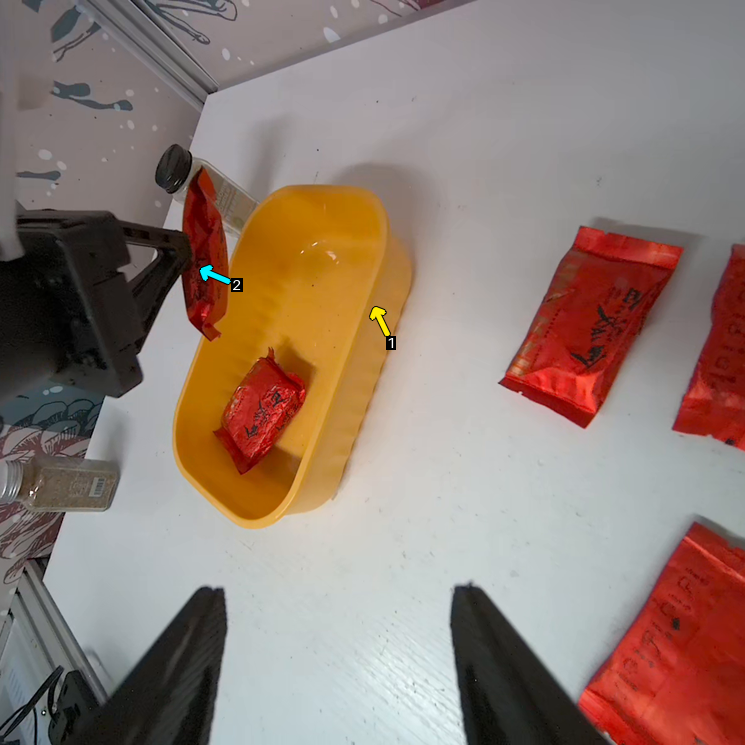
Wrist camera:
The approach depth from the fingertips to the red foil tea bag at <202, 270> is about 19.5 cm.
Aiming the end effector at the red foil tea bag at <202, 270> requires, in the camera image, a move up.
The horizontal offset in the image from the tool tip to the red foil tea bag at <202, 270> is 8.3 cm to the left.
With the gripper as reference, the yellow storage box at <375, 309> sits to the right.
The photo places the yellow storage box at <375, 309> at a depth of 29.3 cm.
